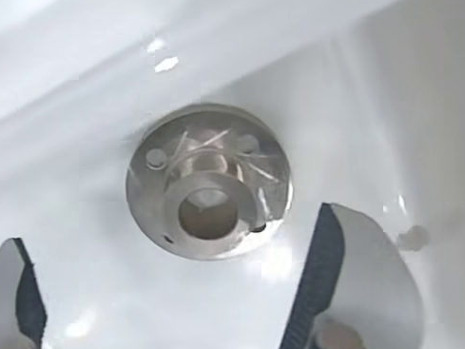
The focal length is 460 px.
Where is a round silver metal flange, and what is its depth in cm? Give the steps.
Location: (206, 184)
Edges: (126, 182), (290, 182)
Apparent size = 290 - 126 = 164 px
Actual size: about 5.6 cm
Depth = focal length * actual size / apparent size = 460 * 5.6 / 164 = 15.7 cm
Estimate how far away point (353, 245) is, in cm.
10.1
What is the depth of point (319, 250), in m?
0.108
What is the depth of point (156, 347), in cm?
22.4
